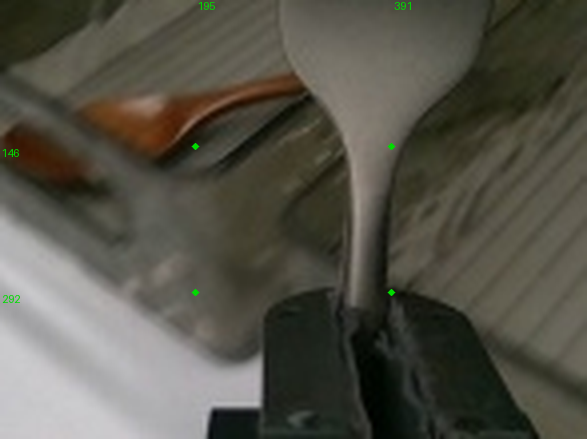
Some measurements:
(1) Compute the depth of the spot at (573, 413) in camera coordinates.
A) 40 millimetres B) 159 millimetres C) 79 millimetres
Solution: B)
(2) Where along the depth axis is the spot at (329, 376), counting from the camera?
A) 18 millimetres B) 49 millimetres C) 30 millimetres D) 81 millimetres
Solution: D)
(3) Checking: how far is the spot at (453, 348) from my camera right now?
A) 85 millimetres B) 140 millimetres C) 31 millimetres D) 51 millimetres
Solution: A)
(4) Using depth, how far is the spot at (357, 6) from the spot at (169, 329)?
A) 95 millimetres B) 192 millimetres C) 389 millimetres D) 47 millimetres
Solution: B)
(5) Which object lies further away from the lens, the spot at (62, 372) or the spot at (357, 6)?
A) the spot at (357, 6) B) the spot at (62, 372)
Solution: B)
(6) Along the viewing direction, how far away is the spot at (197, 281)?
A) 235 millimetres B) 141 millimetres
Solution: A)
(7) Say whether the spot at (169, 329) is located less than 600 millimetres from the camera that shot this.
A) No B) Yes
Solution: B)
